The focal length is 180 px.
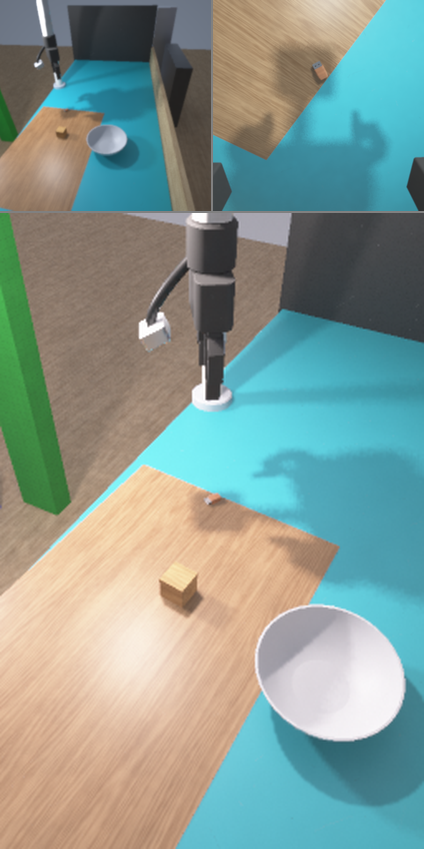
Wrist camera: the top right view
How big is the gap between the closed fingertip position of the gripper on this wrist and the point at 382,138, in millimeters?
317

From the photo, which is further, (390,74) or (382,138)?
(382,138)

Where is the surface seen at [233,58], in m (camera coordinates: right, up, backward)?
(-0.141, 0.078, -0.303)

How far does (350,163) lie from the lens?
1.331 ft

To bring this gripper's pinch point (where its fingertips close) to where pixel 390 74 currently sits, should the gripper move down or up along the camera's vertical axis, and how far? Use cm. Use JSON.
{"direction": "up", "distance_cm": 8.9}

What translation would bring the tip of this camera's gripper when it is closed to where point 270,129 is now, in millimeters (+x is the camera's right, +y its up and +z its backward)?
(-96, -16, -280)

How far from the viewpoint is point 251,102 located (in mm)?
339

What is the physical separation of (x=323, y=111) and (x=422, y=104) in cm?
18.9

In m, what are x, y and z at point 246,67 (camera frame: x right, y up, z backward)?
(-0.122, 0.064, -0.309)

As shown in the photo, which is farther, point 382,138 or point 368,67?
point 382,138

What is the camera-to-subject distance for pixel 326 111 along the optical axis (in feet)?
1.13

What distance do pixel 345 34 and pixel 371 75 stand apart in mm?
85

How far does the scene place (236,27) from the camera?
0.28 metres

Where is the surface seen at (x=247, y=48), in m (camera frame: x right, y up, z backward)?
(-0.114, 0.093, -0.294)

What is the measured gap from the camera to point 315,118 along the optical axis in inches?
13.89

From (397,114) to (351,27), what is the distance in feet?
0.61

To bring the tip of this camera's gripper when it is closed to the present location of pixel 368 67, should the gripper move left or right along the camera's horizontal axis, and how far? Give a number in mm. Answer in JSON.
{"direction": "right", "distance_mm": 86}

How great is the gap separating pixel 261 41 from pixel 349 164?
309 millimetres

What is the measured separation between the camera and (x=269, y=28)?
280 mm

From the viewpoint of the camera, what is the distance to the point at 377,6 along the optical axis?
10.33 inches

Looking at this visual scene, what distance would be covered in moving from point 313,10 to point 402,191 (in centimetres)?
45.6

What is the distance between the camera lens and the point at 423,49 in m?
0.29

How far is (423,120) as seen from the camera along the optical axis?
1.149 feet

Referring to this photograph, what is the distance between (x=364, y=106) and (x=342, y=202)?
28.4cm
